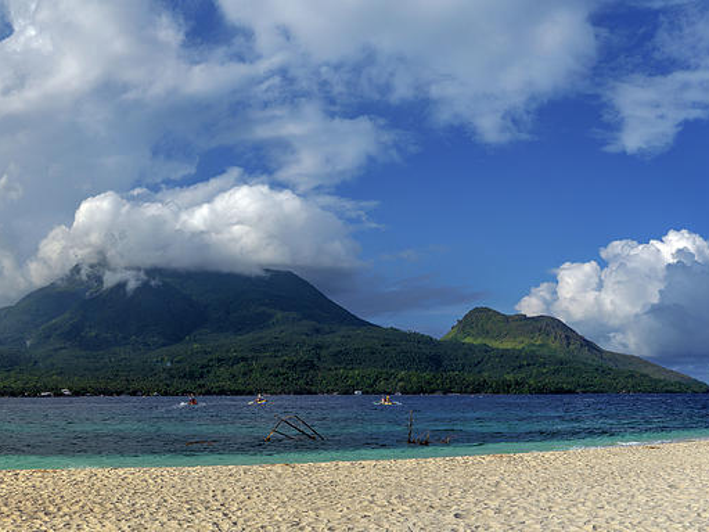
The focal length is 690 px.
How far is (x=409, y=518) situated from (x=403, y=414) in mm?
61478

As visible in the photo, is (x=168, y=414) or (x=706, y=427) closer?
(x=706, y=427)

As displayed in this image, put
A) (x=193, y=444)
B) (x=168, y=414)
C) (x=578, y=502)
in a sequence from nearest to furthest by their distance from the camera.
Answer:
1. (x=578, y=502)
2. (x=193, y=444)
3. (x=168, y=414)

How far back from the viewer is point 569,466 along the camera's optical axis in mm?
25739

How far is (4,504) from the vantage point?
1612 centimetres

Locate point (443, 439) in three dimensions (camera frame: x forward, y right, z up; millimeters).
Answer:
(42405, 5207, -10439)

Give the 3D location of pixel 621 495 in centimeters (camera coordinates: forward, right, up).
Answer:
(1893, 681, -595)

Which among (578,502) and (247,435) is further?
(247,435)

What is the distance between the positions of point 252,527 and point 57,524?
13.7 feet

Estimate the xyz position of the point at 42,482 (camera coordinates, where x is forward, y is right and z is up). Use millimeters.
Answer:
(20054, -9530, -6644)

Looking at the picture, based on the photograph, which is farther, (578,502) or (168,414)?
(168,414)

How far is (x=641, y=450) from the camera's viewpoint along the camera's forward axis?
3256 cm

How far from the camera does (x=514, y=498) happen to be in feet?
59.9

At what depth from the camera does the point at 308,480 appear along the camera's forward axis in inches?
844

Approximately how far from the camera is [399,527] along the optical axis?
14374 mm

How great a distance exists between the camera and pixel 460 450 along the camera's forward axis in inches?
1437

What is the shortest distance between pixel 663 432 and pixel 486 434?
507 inches

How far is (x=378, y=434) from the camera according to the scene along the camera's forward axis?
46930mm

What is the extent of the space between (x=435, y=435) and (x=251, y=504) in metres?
31.0

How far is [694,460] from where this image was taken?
27487mm

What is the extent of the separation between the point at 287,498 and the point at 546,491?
710 cm

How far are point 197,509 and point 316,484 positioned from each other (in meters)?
5.23

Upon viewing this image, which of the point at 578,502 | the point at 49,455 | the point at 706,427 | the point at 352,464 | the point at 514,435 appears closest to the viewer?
the point at 578,502
